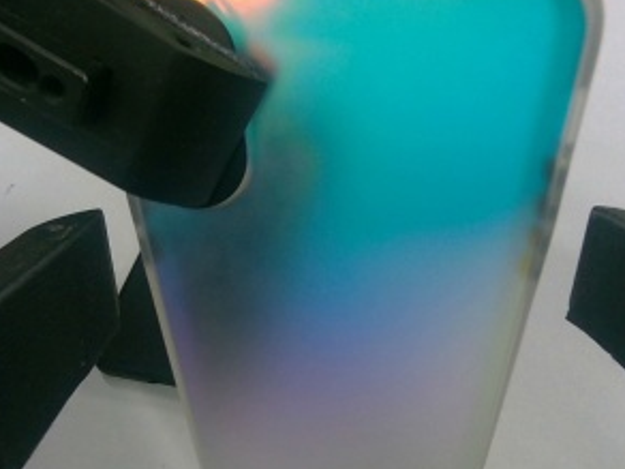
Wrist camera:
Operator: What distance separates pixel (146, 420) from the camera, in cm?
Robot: 19 cm or so.
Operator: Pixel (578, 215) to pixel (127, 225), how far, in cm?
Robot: I get 22 cm.
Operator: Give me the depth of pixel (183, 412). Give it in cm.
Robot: 19 cm.
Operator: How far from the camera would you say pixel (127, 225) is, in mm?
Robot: 253 mm.
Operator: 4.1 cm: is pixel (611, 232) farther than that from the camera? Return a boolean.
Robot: True
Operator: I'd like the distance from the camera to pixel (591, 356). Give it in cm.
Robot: 17 cm from the camera.
